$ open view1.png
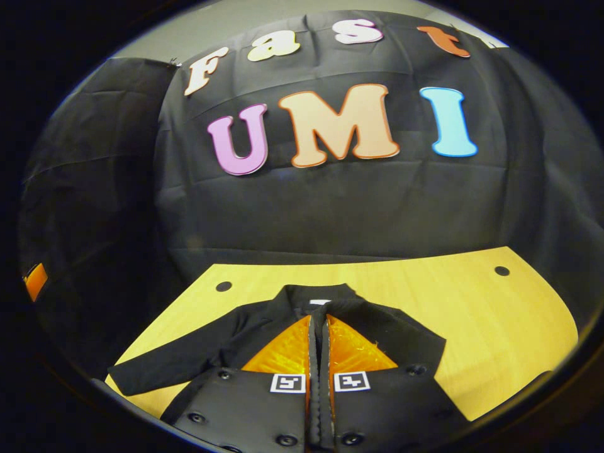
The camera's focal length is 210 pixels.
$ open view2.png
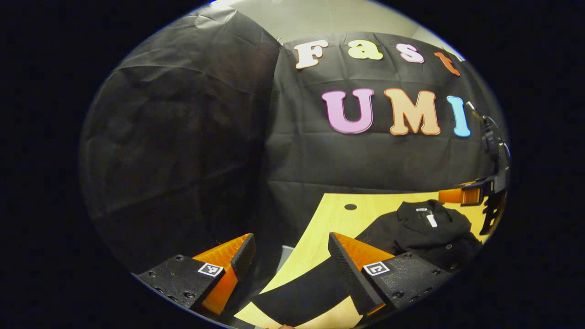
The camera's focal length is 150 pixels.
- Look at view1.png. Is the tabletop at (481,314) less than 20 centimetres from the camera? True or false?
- false
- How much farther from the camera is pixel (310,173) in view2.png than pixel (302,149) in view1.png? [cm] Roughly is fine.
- 25 centimetres
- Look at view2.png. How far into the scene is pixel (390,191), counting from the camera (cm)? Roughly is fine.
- 69 centimetres
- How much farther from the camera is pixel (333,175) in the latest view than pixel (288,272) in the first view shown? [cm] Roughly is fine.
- 22 centimetres
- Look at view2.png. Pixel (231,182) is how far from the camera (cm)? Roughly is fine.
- 54 centimetres
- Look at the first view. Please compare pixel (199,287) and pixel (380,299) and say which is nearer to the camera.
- pixel (380,299)
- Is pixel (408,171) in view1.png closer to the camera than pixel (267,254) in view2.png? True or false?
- true
